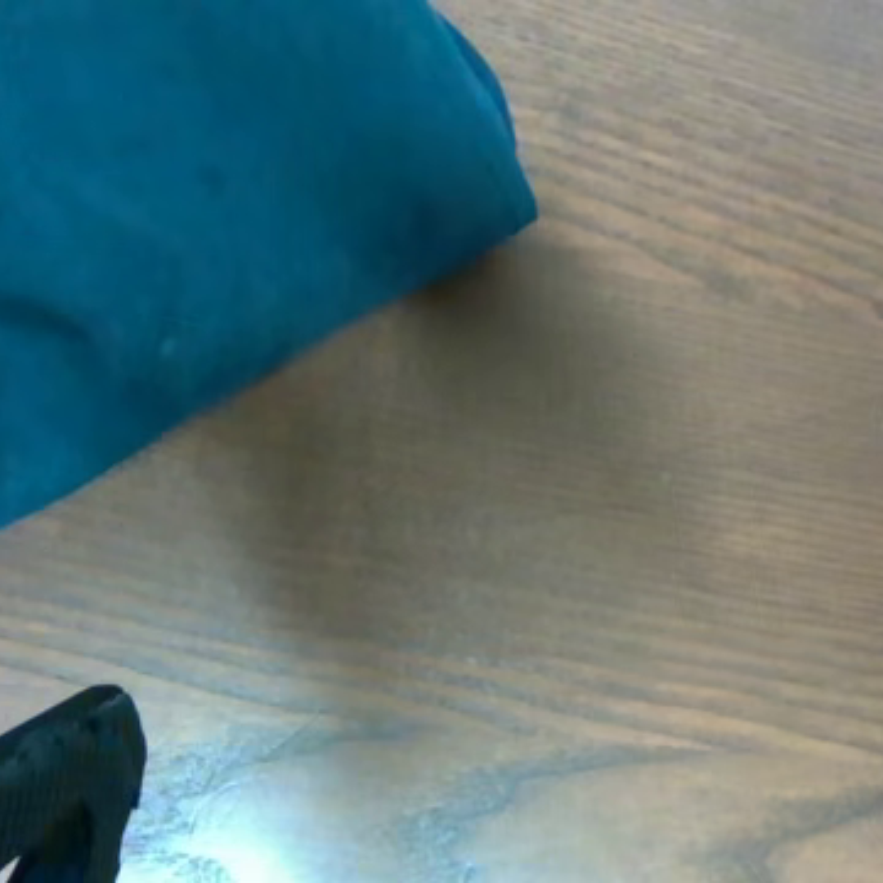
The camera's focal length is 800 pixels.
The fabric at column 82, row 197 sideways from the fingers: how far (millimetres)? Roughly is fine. 116 mm to the left
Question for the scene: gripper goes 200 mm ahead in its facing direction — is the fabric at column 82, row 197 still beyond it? no
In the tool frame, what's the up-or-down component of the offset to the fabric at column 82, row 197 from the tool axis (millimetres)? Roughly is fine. 38 mm up
